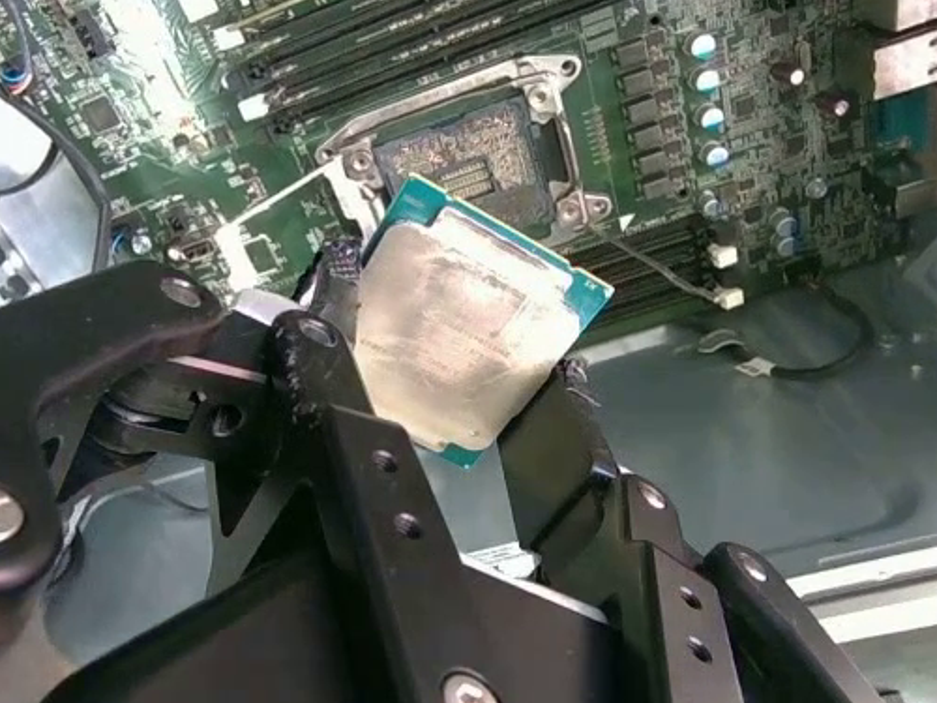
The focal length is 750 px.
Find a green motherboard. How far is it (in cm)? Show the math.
Position in the image: (658, 98)
Edge pixels: (66, 129), (926, 129)
Span in pixels = 926 - 66 = 860 px
True span ≈ 31.7 cm
Depth = focal length * true span / span in pixels = 750 * 31.7 / 860 = 27.6 cm
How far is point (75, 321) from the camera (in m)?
0.09
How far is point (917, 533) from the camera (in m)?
0.21
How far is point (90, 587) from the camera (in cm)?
32.7
